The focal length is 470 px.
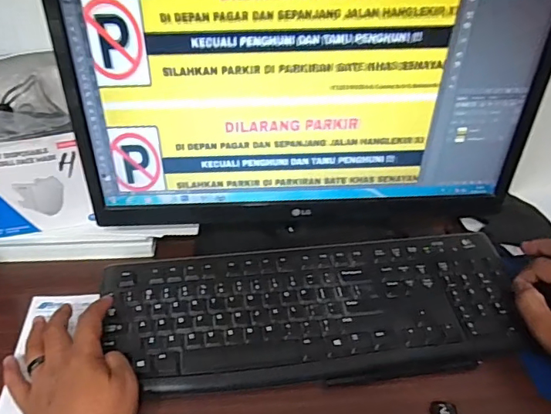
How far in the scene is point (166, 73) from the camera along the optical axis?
0.418 metres

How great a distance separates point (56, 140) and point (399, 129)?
342 millimetres

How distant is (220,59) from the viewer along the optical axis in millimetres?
418

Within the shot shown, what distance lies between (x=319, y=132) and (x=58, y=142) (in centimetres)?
26.4

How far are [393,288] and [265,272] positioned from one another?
0.137 metres

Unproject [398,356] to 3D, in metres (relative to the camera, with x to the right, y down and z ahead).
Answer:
(0.117, 0.144, 0.459)

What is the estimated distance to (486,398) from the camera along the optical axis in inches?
17.55

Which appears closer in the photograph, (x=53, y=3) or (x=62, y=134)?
(x=53, y=3)

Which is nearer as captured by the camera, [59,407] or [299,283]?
[59,407]

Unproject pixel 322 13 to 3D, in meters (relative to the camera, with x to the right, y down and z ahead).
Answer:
(0.038, -0.161, 0.405)

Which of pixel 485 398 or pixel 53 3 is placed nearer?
pixel 53 3

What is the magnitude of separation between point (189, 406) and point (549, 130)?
2.284ft

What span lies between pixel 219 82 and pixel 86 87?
0.119 meters

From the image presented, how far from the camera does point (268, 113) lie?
45.0cm

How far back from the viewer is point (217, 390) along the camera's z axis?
436 millimetres

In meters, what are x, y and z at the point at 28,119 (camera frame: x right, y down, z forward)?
(-0.236, -0.083, 0.438)

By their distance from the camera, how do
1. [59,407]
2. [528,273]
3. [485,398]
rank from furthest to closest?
[528,273] > [485,398] > [59,407]

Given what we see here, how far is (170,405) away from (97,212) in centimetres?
20.9

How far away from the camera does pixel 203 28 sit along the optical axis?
0.401 meters

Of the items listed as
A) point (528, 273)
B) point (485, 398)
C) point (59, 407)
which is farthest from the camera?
point (528, 273)

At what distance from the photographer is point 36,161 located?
1.565 ft

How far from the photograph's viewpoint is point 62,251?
0.565 meters

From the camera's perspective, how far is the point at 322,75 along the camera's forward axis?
434 millimetres
